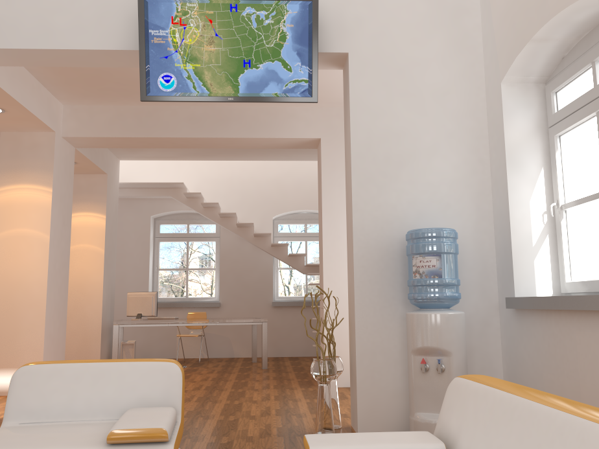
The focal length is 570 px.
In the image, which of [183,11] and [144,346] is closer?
[183,11]

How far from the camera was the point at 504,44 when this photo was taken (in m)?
4.33

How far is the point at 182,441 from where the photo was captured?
4.12 m

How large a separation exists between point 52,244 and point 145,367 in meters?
4.04

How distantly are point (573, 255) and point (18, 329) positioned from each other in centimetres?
566

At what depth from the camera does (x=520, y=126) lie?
435 centimetres

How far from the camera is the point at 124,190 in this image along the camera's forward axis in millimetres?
10163

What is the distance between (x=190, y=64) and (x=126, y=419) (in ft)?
9.08

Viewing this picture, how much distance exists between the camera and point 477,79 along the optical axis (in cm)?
471

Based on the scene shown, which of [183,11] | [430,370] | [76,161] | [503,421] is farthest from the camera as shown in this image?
[76,161]

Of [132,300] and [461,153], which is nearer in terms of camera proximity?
[461,153]

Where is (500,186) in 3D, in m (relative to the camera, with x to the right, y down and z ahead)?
(1.54, -0.29, 4.41)

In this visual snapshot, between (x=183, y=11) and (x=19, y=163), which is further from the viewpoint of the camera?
(x=19, y=163)

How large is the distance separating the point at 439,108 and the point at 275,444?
9.40 ft

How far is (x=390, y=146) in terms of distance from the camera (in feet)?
15.1

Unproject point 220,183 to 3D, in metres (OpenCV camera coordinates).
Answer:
(-1.52, -0.78, 10.95)

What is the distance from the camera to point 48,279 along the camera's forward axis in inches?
257

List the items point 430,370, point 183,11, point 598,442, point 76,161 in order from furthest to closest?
point 76,161, point 183,11, point 430,370, point 598,442

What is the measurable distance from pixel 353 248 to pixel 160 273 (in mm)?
9030

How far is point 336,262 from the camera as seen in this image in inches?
272

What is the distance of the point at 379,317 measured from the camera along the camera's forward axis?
4.40m

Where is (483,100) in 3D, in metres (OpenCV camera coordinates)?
(1.50, -1.02, 4.69)

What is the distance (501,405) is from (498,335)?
101 inches
